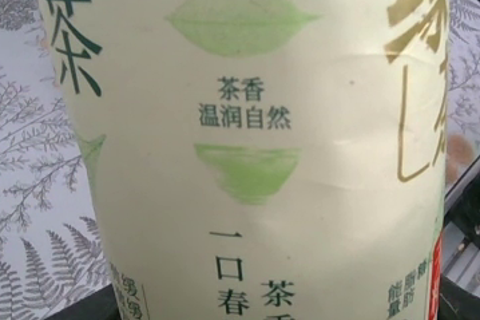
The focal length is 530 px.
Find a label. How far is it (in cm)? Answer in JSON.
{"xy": [246, 18], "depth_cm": 5.4}
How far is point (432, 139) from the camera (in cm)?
7.2
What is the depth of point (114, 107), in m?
0.061
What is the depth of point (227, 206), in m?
0.063
